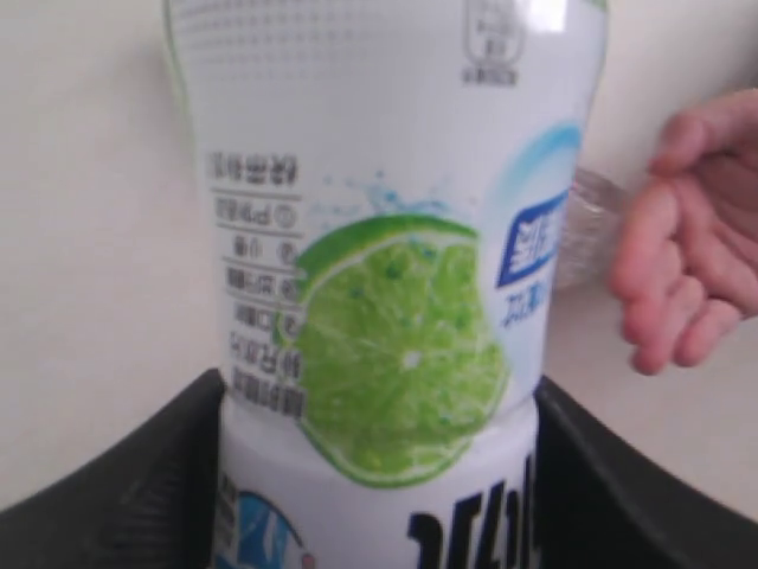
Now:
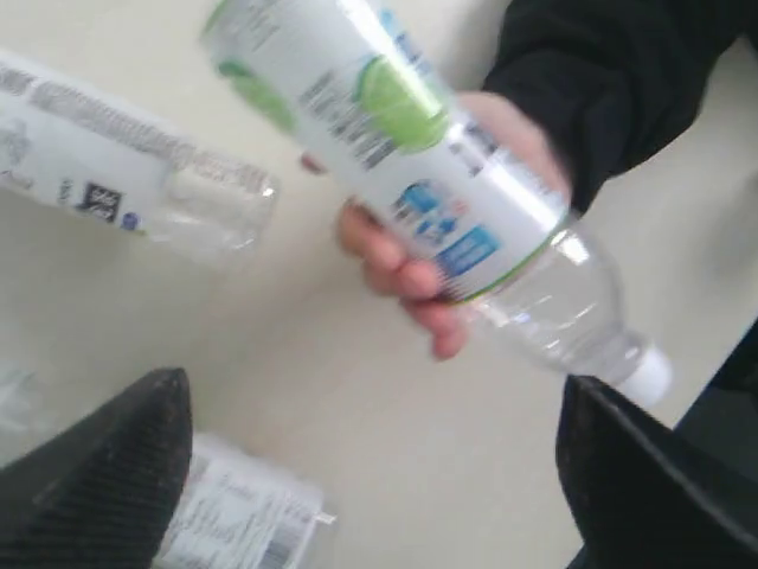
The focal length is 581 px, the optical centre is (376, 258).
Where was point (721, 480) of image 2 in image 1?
on the gripper
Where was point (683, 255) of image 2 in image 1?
out of view
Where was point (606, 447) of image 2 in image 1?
on the gripper
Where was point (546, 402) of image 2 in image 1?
out of view
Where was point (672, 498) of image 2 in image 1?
on the gripper
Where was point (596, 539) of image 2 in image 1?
on the gripper
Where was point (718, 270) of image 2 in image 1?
out of view
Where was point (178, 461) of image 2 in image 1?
on the gripper
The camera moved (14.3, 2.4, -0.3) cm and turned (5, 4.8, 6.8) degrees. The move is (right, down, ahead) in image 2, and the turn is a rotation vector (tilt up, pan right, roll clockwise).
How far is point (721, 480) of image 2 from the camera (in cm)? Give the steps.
Match in image 1: it moves with the camera, so can't triangulate
Estimated depth ≈ 8.1 cm
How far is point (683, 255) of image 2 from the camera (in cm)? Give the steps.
Match in image 1: out of view, so can't triangulate
Estimated depth ≈ 48.4 cm
